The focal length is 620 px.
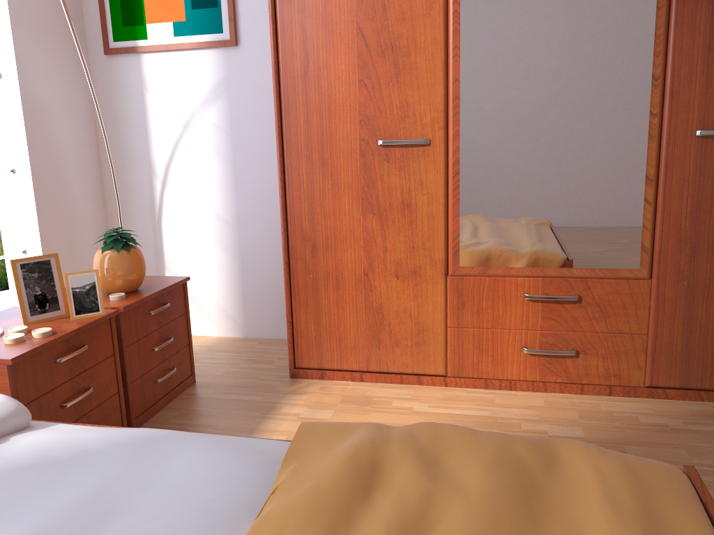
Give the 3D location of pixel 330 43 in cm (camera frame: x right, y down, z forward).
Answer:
(-9, -78, 214)

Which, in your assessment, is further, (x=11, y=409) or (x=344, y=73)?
(x=344, y=73)

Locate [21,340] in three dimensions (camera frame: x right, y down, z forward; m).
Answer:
(-0.88, 0.19, 1.62)

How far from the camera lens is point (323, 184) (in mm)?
2255

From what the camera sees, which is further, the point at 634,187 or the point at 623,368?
the point at 623,368

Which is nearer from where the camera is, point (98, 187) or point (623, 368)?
point (623, 368)

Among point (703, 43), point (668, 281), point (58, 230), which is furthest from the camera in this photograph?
point (58, 230)

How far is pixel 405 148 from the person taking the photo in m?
2.16

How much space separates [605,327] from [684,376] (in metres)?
0.31

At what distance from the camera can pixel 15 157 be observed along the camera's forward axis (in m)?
2.51

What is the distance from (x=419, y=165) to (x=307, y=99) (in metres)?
0.47

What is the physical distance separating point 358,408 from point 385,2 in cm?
139

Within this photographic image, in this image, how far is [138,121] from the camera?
2.86 meters

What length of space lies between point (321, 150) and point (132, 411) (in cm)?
110

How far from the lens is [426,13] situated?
2057mm

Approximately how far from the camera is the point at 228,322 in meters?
2.98

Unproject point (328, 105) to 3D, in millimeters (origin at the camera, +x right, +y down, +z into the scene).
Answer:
(-103, -575, 2194)

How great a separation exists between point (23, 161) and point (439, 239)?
1708 mm

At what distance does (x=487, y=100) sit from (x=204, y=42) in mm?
1338

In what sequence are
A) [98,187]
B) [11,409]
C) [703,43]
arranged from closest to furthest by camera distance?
[11,409], [703,43], [98,187]

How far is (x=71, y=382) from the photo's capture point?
1730 mm

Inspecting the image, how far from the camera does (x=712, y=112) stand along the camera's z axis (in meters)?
1.93

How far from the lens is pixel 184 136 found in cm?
283
